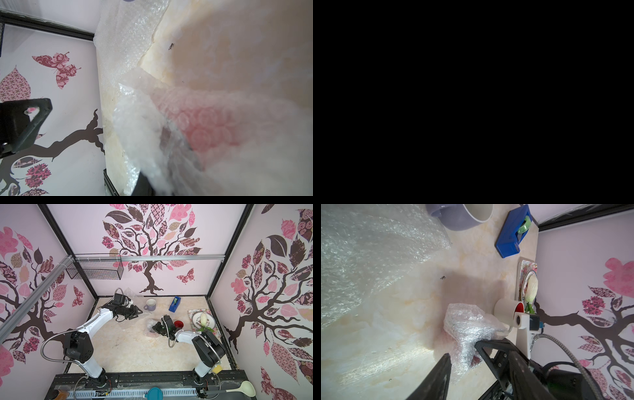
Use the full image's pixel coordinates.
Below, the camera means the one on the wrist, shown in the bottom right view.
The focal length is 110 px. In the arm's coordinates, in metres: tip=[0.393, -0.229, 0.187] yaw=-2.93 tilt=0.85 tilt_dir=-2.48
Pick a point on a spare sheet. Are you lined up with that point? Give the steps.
Spare sheet: at (371, 255)
Spot straight below the gripper: (415, 317)
Error right in the picture ~ -0.053 m
Error up in the picture ~ 0.101 m
Picture right, in the arm's axes = (cos(yaw), sin(yaw)) = (cos(-2.93), sin(-2.93)) = (-0.978, -0.210)
Picture up, in the arm's axes = (-sin(yaw), cos(yaw)) = (0.210, -0.978)
Move = error right * picture right + error up * picture up = -0.053 * (-0.978, -0.210) + 0.101 * (0.210, -0.978) = (0.073, -0.088) m
Goal = tip + move = (0.393, -0.229) + (0.073, -0.088) = (0.466, -0.317) m
Length of the move = sqrt(0.073**2 + (-0.088)**2) = 0.114 m
Lined up (within 0.02 m)? 0.114 >= 0.02, so no
